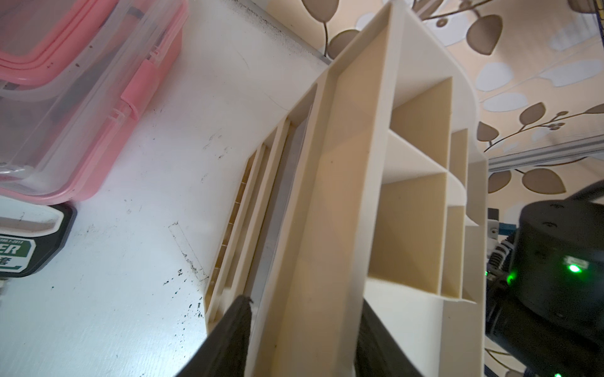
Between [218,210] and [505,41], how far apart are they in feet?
1.897

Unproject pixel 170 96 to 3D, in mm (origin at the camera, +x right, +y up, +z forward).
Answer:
(-188, 123, 302)

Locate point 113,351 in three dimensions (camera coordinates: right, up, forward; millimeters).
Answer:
(-214, -175, 239)

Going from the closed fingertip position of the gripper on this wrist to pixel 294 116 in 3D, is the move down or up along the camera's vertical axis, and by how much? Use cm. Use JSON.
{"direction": "up", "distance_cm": 10.2}

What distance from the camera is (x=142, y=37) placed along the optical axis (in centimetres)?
21.1

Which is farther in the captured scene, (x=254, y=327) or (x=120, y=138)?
(x=120, y=138)

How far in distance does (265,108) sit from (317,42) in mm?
208

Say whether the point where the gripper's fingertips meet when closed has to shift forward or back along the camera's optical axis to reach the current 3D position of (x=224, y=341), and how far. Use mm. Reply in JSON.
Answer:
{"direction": "back", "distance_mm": 28}

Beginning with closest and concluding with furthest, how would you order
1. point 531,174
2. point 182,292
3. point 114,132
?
point 114,132, point 182,292, point 531,174

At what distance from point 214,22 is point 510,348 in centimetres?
54.0

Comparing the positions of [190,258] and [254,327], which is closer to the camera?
[254,327]

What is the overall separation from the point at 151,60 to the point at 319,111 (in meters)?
0.223

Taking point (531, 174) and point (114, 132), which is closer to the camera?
point (114, 132)

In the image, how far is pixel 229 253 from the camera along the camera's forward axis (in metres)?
0.221

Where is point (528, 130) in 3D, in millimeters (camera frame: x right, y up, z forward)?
(610, 146, 561)

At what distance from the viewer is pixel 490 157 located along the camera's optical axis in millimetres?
704

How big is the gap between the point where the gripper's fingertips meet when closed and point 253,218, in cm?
8.6

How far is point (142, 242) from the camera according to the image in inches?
10.43

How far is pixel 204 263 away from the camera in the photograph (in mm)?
296

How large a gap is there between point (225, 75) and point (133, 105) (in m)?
0.170

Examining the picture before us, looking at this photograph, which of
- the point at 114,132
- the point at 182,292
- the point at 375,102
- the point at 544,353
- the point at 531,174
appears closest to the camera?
the point at 375,102

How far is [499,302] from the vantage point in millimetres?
195

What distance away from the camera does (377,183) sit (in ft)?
0.263

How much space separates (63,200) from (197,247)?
143 millimetres

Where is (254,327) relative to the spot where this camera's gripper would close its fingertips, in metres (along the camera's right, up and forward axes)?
(-0.022, -0.011, 0.004)

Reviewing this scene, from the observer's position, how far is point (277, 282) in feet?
0.316

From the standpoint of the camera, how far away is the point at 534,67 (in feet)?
1.359
